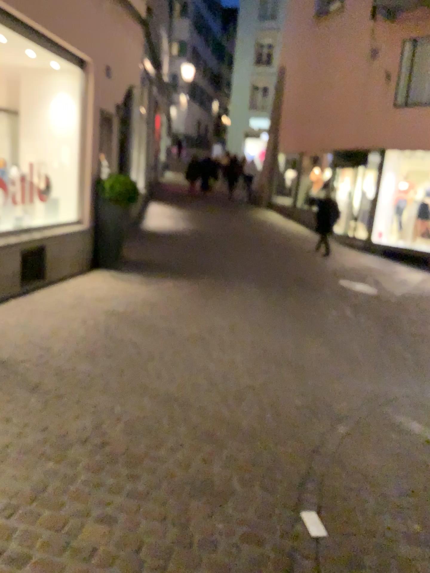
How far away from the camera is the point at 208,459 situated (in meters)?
2.56

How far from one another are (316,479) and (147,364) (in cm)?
171

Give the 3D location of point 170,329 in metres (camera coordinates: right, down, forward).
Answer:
(-0.45, 0.50, 4.93)

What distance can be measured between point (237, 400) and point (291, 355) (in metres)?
1.54

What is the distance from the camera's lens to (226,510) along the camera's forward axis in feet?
7.05

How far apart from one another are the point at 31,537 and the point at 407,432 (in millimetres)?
2699

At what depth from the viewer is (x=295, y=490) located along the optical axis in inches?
95.5

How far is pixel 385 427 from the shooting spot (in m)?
3.53

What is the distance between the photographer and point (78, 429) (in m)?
2.61

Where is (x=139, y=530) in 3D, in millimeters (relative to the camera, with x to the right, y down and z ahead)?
(-299, 995, 1911)

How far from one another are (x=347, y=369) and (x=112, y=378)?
2564 mm

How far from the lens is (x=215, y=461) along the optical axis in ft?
8.38

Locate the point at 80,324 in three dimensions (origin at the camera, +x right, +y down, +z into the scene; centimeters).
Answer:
(-124, 41, 448)

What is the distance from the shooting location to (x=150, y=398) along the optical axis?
322cm

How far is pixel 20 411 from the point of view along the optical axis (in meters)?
2.69

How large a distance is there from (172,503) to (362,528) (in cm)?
87

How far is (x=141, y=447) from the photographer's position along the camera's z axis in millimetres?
2551
